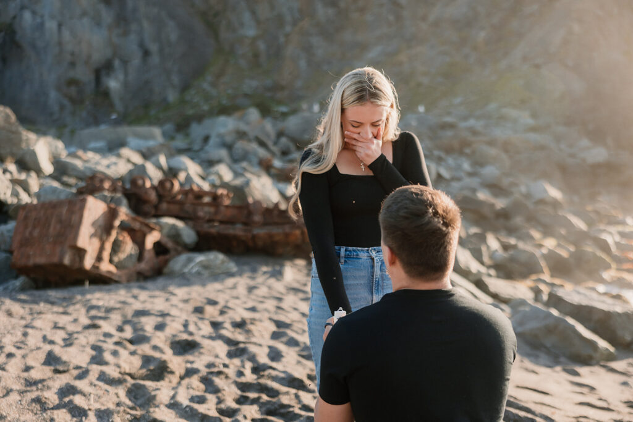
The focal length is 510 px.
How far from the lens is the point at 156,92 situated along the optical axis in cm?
3228

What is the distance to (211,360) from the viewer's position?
13.8 ft

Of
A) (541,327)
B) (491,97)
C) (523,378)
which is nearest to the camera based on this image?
(523,378)

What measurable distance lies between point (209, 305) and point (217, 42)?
3087 centimetres

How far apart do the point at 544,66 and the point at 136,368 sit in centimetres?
2534

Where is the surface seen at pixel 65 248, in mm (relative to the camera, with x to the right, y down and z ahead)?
(-2895, 434, 5859)

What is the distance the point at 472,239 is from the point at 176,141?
1275cm

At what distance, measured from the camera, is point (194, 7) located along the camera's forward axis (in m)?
34.0

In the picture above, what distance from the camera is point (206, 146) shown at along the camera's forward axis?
1606cm

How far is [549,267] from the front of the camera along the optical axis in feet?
32.7

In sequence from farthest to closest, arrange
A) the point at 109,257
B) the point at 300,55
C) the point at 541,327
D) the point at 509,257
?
1. the point at 300,55
2. the point at 509,257
3. the point at 109,257
4. the point at 541,327

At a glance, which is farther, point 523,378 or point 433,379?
point 523,378

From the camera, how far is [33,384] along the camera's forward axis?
3463 mm

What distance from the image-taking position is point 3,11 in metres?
32.3

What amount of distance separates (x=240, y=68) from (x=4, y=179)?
2520 cm

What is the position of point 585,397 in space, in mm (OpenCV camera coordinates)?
(2239, 1553, 4230)

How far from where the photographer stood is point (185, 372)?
4.00 meters

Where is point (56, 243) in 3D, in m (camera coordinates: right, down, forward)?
(-3.02, 0.37, 5.92)

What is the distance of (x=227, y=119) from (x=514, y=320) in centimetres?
1644

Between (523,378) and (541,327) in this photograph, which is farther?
(541,327)

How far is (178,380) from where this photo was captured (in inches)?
152

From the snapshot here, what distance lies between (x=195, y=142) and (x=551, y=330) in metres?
14.6

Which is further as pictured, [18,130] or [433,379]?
[18,130]
